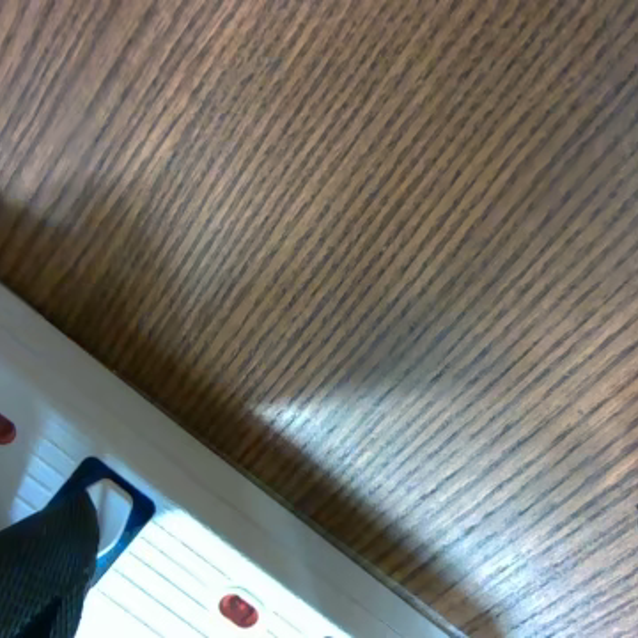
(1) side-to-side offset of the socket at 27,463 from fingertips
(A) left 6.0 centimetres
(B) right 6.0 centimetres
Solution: (A) left 6.0 centimetres
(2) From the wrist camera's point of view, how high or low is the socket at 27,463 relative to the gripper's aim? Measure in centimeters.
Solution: up 0.6 centimetres
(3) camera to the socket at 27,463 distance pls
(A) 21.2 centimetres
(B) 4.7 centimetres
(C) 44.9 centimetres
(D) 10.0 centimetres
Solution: (D) 10.0 centimetres
